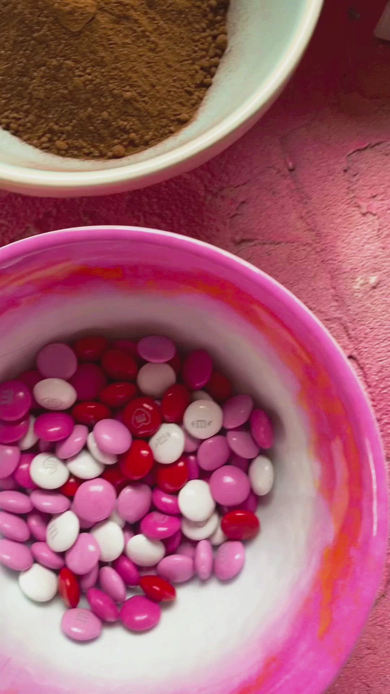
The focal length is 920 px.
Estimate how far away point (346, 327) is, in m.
0.352
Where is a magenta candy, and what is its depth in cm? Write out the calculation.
Location: (82, 554)
Edge pixels: (74, 572), (91, 535)
Apparent size = √((91 − 74)² + (572 − 535)²) = 41 px
Physical size ≈ 1.4 cm
Distance = focal length × physical size / apparent size = 920 × 1.4 / 41 = 31.4 cm
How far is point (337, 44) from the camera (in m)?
0.362
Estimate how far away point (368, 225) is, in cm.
35.4
